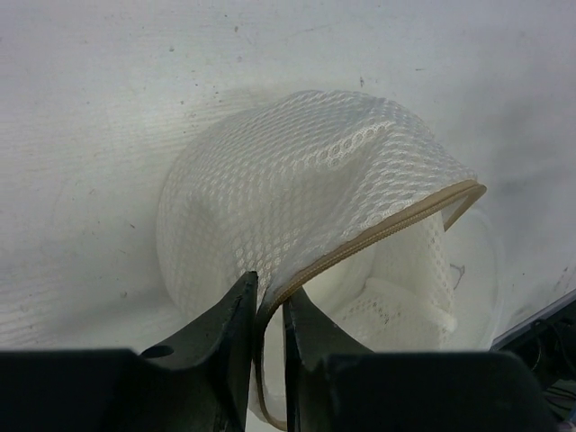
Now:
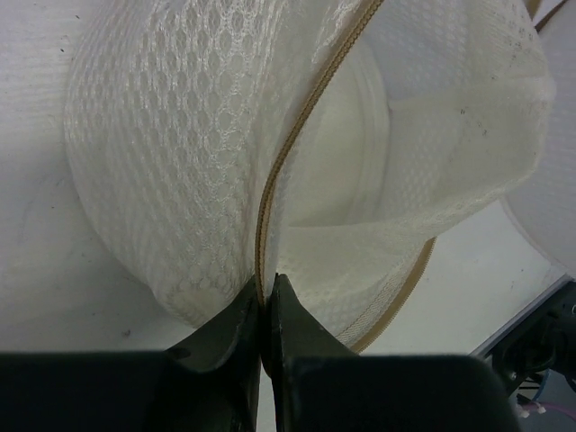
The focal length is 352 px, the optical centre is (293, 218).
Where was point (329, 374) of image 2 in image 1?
on the gripper
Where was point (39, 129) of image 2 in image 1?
[65, 147]
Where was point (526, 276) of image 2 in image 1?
[531, 281]
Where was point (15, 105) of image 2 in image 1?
[51, 133]
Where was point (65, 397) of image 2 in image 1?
on the gripper
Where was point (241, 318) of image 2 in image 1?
on the gripper
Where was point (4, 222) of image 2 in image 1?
[42, 208]
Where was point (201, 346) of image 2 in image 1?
on the gripper
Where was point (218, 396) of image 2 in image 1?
on the gripper
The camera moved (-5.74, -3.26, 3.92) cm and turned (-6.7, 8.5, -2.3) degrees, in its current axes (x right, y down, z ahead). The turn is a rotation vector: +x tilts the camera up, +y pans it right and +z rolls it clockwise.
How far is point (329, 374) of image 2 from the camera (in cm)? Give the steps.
Same point in image 1: it moves with the camera, so can't triangulate
Depth by eye ≈ 3.2 cm
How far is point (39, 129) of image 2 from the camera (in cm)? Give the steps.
Same point in image 1: (65, 147)
Lens distortion: small
Without the rotation = (65, 147) rotated by (6.7, -8.5, 2.3) degrees = (-24, 79)
Disparity in x = -24 − 39 = -63 px
Pixels from centre = -24 − 293 = -317 px
Depth = (focal length × move right − pixels from centre × move ahead) / disparity = (352 × (-5.74) − (-317) × 3.92) / (-63) = (-2020.48 − (-1242.64)) / (-63) = -777.84 / (-63) = 12.3 cm
